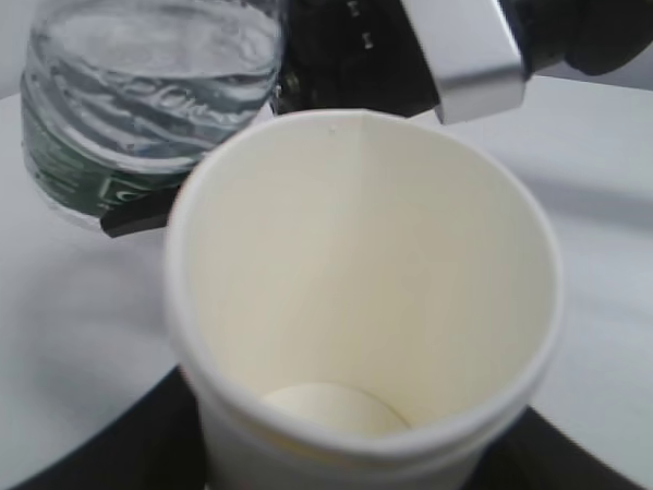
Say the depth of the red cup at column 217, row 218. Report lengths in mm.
Not in frame
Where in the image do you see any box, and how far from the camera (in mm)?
Not in this picture
Point to any cup.
column 359, row 313
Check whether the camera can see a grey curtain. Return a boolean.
False
